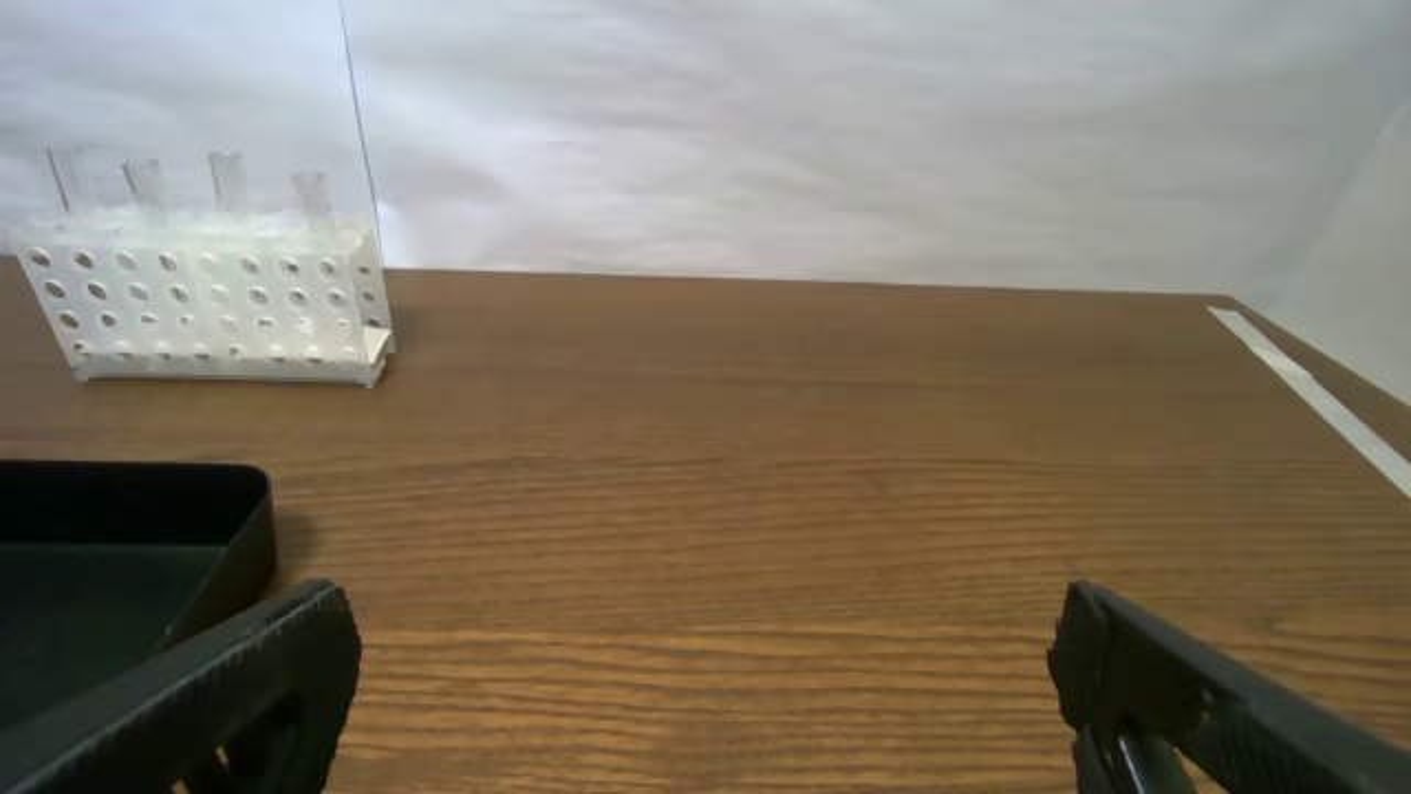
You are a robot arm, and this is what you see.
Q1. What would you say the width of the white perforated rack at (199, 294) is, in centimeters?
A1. Best guess: 9.7 cm.

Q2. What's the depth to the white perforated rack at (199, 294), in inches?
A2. 16.0 in from the camera.

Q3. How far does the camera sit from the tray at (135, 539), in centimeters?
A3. Looks like 31.9 cm.

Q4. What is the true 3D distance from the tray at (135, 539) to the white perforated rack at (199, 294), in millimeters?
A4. I get 155 mm.

